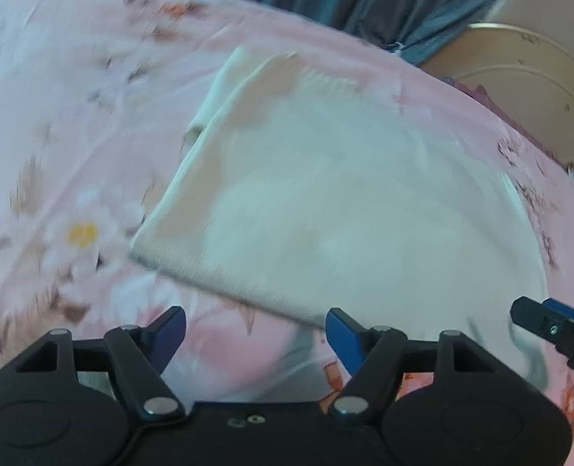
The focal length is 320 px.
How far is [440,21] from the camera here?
1137 millimetres

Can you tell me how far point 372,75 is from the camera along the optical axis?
388mm

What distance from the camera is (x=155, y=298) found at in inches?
6.10

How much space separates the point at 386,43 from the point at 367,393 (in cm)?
164.5

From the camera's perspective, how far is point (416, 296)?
0.216 meters

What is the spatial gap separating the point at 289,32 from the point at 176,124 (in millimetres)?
262

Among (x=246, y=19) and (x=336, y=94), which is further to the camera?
(x=246, y=19)

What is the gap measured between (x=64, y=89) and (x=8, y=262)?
0.549ft

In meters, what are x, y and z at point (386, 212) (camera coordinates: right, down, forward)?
(0.080, -0.017, 0.250)

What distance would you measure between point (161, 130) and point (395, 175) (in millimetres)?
204

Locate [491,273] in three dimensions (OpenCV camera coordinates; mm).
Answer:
(197, 37, 262)

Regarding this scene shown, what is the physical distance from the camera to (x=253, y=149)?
237 millimetres

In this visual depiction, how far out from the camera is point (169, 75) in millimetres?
259

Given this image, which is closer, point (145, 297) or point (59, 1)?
point (145, 297)

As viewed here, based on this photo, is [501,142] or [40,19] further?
[501,142]

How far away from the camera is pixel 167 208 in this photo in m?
0.187

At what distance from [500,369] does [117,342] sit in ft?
0.369

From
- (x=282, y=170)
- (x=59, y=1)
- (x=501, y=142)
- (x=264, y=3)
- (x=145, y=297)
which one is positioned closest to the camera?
(x=145, y=297)

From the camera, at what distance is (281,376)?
156 millimetres

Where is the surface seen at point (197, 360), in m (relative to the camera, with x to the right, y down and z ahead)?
(-0.043, 0.063, 0.146)

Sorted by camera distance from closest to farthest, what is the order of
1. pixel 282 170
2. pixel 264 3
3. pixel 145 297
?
pixel 145 297 → pixel 282 170 → pixel 264 3

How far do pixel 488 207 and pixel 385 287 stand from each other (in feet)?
0.697

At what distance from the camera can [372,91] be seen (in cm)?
36.6
